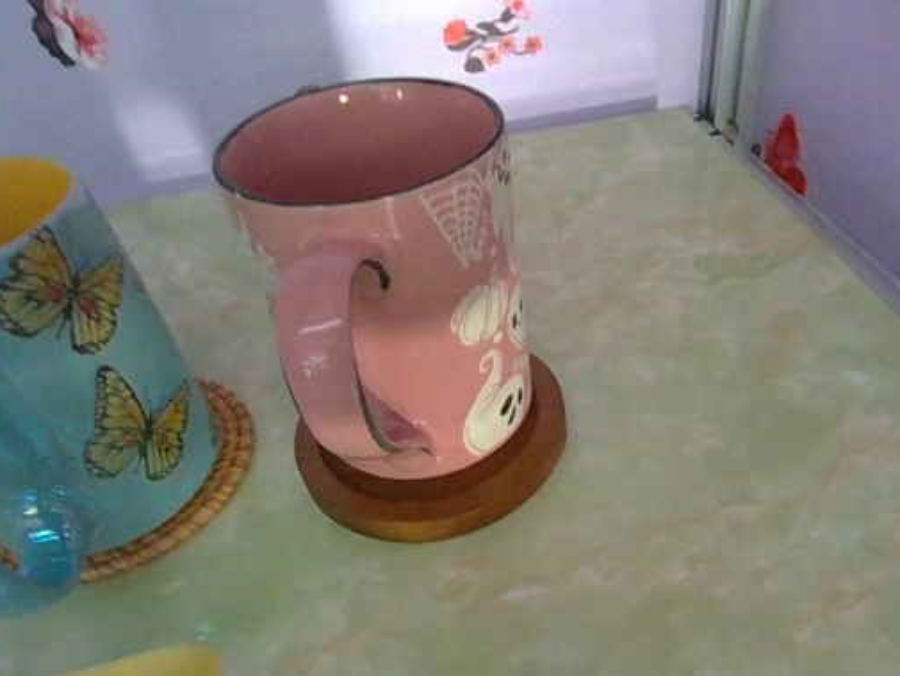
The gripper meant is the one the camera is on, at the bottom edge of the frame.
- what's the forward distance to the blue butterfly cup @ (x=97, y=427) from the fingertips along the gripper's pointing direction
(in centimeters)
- 12.3 cm
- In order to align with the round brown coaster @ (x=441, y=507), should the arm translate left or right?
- Left
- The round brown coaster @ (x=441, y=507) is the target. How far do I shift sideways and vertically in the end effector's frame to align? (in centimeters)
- 4.3 cm to the left, then 6.7 cm down
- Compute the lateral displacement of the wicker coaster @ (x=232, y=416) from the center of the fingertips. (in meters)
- 0.141 m to the left
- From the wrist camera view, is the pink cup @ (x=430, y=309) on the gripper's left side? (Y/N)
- Y
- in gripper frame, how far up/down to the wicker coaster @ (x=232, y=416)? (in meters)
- 0.059 m down
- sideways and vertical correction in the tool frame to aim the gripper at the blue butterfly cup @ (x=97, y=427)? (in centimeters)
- 14.5 cm to the left, then 2.5 cm down
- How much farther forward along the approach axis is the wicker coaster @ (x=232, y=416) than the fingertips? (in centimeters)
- 19.9 cm
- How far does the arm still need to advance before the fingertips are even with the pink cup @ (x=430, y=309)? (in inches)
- 5.0 in
